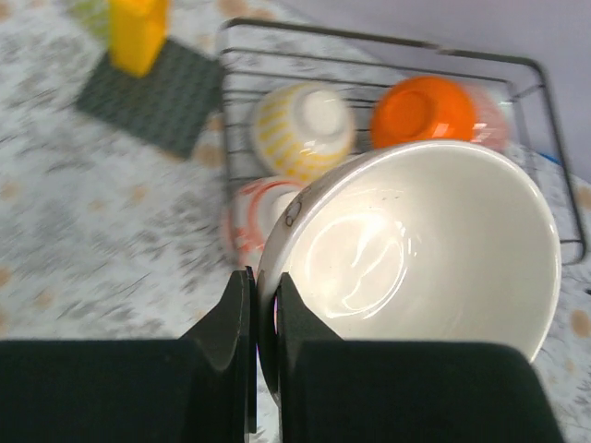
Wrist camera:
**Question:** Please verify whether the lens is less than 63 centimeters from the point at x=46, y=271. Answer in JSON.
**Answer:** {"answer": true}

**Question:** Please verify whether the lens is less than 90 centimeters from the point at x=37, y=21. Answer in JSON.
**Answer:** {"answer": true}

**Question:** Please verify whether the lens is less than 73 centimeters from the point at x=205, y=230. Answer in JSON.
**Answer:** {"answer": true}

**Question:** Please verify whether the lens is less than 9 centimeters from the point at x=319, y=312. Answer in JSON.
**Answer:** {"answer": false}

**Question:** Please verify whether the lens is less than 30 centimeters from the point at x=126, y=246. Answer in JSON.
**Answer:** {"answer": false}

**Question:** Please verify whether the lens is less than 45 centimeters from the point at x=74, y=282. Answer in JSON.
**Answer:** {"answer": true}

